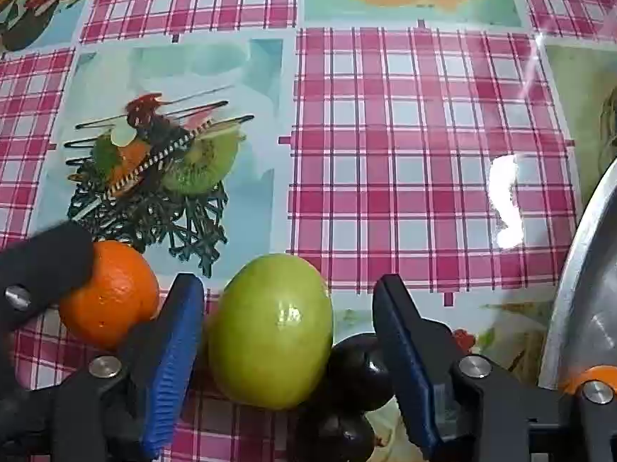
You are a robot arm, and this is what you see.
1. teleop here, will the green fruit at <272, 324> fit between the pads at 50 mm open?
Yes.
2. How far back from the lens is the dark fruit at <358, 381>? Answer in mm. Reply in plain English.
Roughly 124 mm.
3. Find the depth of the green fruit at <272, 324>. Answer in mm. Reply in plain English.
120 mm from the camera.
